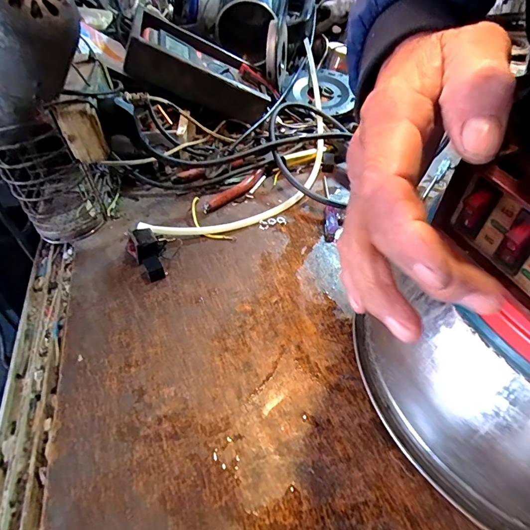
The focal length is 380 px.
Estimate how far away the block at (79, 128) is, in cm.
35.7
